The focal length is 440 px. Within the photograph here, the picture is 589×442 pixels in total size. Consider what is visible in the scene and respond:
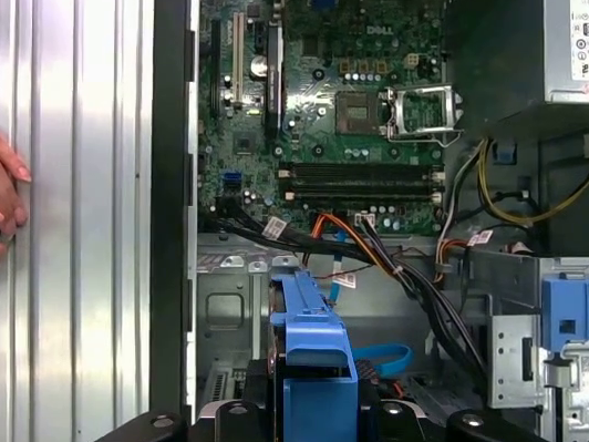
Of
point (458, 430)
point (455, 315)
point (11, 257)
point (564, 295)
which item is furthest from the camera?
point (11, 257)

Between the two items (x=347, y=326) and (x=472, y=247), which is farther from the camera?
(x=347, y=326)

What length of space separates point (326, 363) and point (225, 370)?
1.047 ft

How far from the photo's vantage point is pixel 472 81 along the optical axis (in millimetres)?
396

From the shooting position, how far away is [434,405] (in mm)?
387

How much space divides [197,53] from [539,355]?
29.3cm

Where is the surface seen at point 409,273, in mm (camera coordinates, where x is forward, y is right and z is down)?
(379, 97, 44)

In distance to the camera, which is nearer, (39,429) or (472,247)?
(472,247)

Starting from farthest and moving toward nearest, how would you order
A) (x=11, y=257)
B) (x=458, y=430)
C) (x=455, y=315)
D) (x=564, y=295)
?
(x=11, y=257), (x=455, y=315), (x=564, y=295), (x=458, y=430)

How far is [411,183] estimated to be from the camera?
428mm

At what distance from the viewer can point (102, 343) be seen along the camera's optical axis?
0.421m

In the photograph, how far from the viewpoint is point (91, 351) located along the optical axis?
1.379ft

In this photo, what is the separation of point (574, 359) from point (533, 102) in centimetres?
17.7

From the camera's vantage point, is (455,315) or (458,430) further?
(455,315)

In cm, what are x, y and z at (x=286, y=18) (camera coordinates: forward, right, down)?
(42.3, -0.8, -19.8)

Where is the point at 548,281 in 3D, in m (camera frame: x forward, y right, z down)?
(0.289, 0.164, 0.039)

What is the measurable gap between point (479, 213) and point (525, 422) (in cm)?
20.3

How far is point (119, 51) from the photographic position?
1.394ft

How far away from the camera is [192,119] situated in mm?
265

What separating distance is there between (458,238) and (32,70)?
17.86 inches

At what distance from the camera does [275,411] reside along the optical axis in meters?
0.129

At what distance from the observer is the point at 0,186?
378 millimetres

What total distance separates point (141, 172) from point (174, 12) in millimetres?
201
